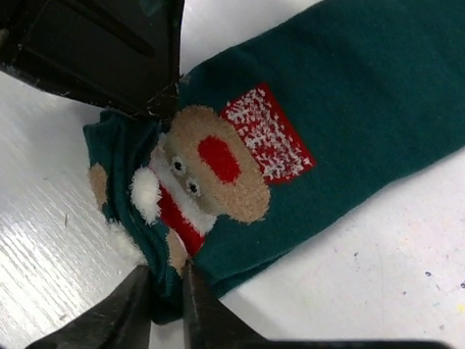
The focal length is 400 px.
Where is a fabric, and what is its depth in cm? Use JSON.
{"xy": [346, 99], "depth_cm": 16.6}
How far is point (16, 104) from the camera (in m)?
0.17
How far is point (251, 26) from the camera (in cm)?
17.8
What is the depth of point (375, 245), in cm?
16.3
